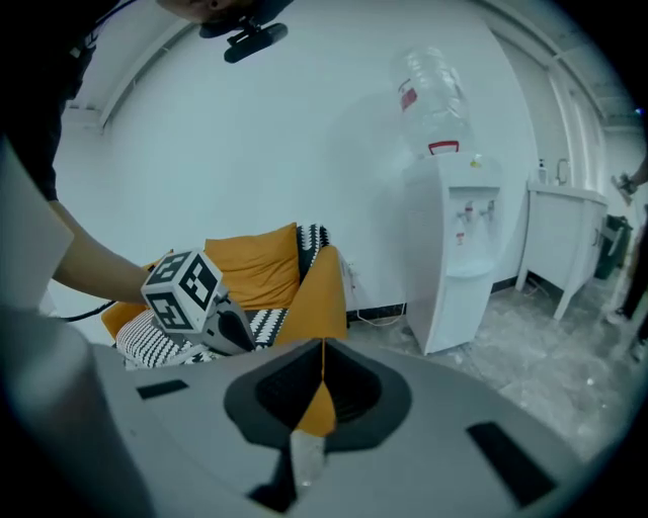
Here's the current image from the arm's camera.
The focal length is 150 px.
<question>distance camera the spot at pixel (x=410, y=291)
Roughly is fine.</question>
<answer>0.74 m</answer>
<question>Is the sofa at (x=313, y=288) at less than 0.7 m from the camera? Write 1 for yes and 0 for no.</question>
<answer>1</answer>
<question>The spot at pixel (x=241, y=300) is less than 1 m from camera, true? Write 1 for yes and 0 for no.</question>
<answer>1</answer>
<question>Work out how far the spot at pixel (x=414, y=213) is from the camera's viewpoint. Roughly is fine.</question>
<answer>0.56 m</answer>
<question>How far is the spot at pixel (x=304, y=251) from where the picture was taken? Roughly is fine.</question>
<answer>0.69 m</answer>
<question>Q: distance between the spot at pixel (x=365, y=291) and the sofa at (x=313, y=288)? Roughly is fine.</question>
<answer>0.55 m</answer>
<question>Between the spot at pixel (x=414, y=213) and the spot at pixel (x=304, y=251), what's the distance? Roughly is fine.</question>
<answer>0.50 m</answer>
